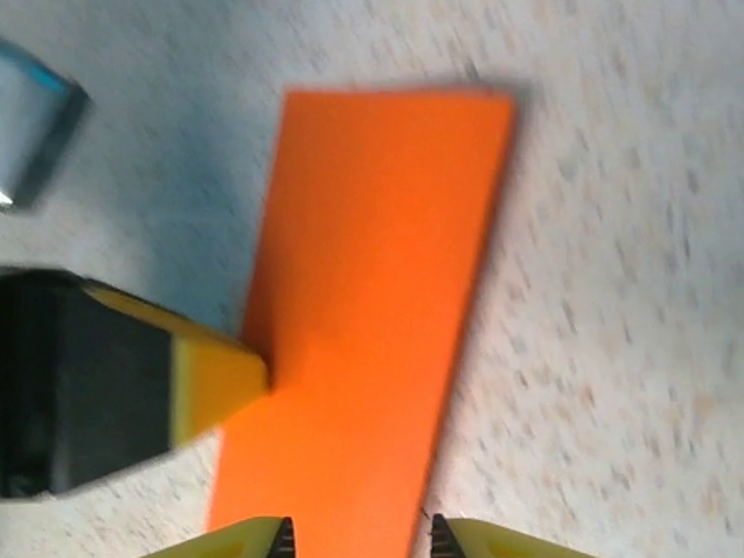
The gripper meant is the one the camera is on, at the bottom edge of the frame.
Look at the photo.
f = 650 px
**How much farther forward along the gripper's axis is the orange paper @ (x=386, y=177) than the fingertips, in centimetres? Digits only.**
11.6

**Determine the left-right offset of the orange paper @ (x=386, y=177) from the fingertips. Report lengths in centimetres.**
right: 0.8

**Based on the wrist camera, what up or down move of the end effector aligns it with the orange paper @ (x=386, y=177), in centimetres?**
up: 2.4

